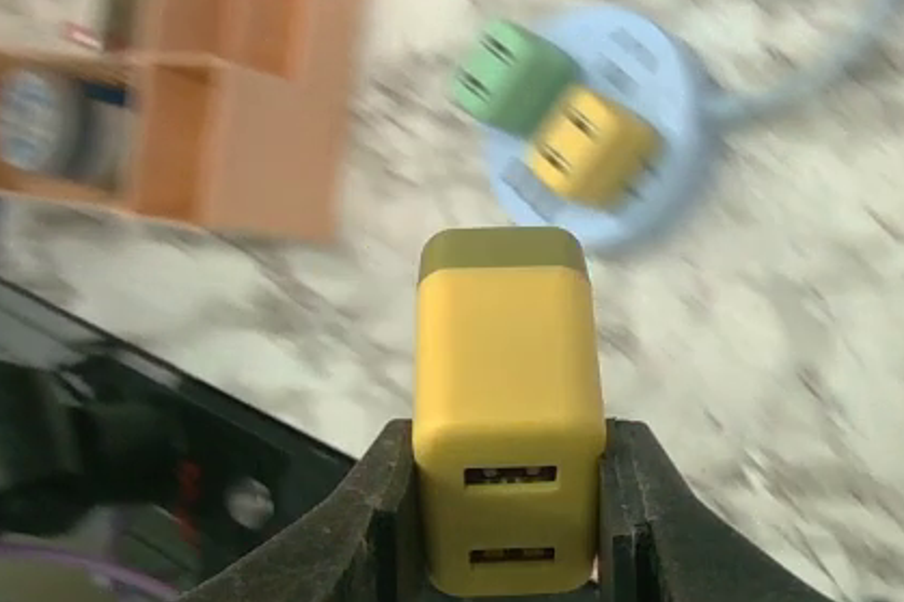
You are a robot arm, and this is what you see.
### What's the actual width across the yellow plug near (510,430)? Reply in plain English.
I'd put it at 0.025 m.

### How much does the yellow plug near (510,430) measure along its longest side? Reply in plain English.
0.056 m.

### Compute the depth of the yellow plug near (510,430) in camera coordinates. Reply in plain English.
It's about 0.121 m away.

